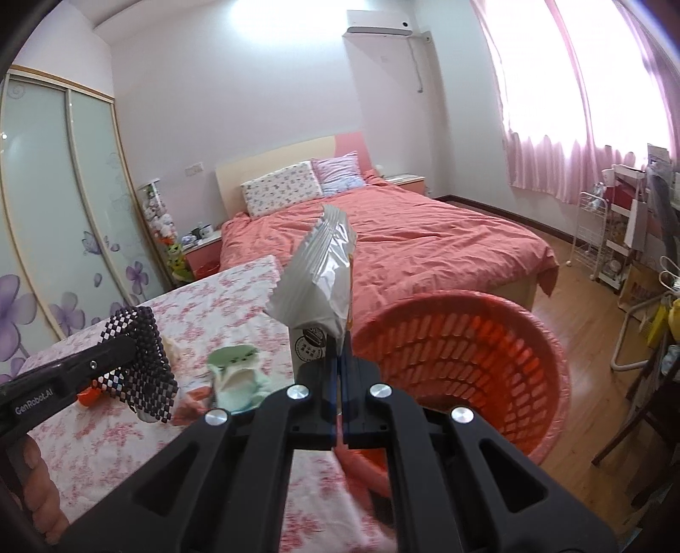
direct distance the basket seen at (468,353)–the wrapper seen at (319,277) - 36.0 centimetres
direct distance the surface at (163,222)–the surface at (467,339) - 254.5 centimetres
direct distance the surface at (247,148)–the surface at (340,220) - 254.6 centimetres
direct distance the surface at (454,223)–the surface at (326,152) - 165.4 centimetres
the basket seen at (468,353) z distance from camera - 36.5 centimetres
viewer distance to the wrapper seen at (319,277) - 9.9 centimetres
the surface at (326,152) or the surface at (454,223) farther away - the surface at (326,152)
